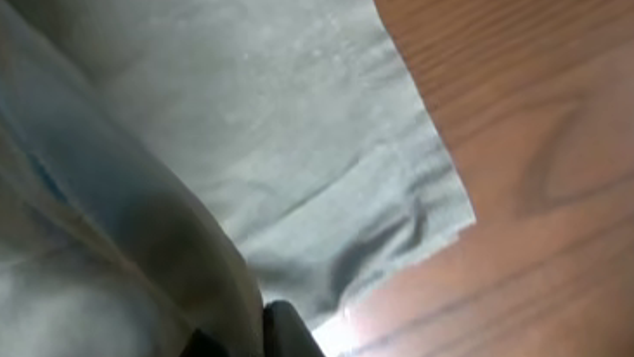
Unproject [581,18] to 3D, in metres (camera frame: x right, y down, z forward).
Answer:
(0.121, -0.075, 0.269)

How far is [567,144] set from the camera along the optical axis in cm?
28.5

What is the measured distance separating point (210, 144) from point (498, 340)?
18.2cm

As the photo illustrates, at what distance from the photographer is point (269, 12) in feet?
0.721

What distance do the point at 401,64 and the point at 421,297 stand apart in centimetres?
11.1

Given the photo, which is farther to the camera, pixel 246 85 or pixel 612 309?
pixel 612 309

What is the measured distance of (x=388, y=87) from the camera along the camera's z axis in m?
0.244

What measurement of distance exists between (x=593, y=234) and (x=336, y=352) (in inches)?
5.67

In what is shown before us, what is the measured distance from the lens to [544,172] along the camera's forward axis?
0.933 feet

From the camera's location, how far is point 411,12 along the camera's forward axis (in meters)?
0.240

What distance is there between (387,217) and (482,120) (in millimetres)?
63

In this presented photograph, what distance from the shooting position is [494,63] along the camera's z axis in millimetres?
260

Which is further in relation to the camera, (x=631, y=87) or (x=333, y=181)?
(x=631, y=87)

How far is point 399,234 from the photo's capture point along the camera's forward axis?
26.6cm

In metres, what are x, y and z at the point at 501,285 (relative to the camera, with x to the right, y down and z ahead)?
(0.090, 0.052, 0.294)

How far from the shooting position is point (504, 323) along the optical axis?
0.300 meters

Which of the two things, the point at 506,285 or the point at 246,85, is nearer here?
the point at 246,85
